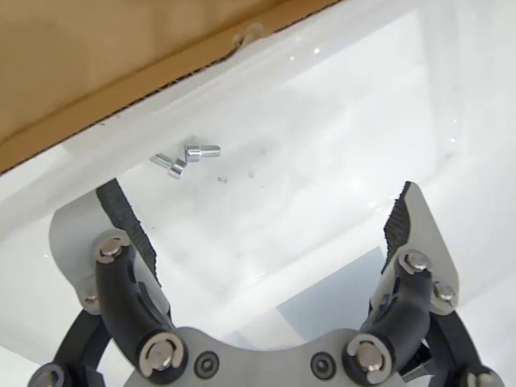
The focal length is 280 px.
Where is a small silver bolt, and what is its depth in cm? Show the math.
Location: (194, 153)
Edge pixels: (184, 153), (220, 153)
Size in pixels = 220 - 184 = 36 px
Actual size: about 2.3 cm
Distance = focal length * actual size / size in pixels = 280 * 2.3 / 36 = 17.9 cm
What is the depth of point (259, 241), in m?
0.229
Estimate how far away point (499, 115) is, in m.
0.245
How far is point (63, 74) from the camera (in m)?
0.135
